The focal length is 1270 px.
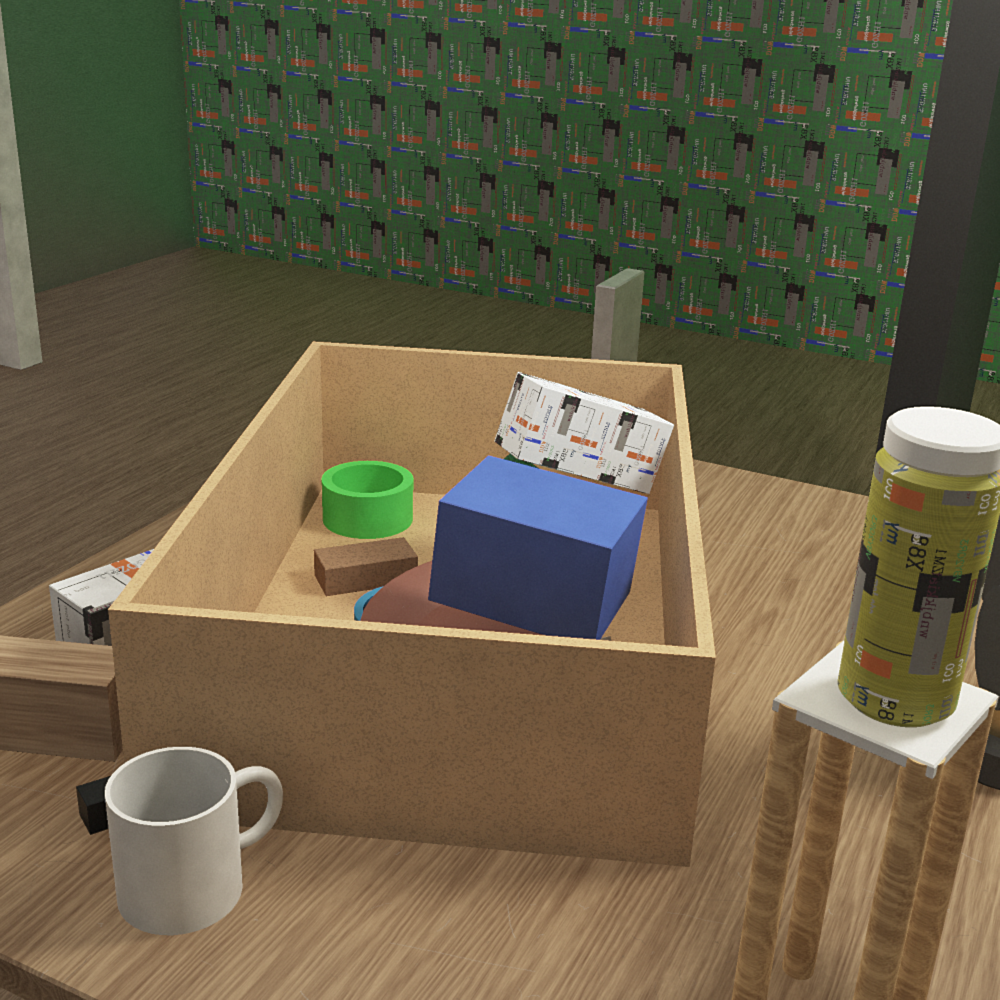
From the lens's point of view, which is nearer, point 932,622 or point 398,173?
point 932,622

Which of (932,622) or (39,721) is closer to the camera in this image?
(932,622)

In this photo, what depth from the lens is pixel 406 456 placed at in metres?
1.423

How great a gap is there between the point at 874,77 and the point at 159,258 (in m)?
2.800

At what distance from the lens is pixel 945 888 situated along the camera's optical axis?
2.323 ft

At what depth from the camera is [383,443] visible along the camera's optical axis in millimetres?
1419

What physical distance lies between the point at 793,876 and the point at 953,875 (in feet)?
0.620

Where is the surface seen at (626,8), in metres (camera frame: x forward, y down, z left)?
(4.141, -1.599, -0.412)

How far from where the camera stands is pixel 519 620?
0.963 m

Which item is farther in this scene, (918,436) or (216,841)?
(216,841)

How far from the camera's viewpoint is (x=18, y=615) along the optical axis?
1.166 meters

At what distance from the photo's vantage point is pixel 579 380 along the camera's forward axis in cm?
136.7

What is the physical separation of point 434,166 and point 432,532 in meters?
3.546

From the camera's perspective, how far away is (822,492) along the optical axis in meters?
1.490

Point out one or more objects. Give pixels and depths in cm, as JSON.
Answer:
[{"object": "box", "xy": [583, 433], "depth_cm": 115.1}, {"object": "jar", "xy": [921, 565], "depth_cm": 59.5}]

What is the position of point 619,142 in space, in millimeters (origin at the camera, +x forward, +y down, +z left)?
(4312, -1211, -405)

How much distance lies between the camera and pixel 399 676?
33.23 inches

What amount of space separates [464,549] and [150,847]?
1.025 ft
